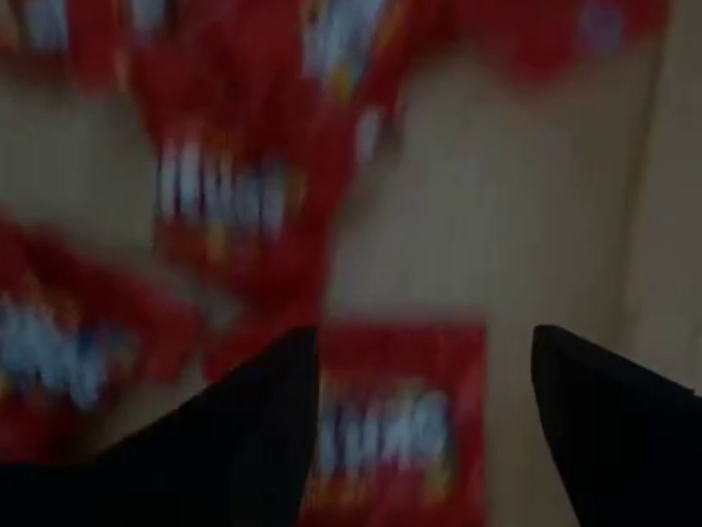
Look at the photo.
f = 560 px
depth of the red packets at pixel (x=399, y=415) - 14.7 cm
estimated depth of the spot at (x=427, y=487) - 14.5 cm
the spot at (x=345, y=51) camera range - 16.5 cm
depth to the spot at (x=664, y=264) - 16.2 cm
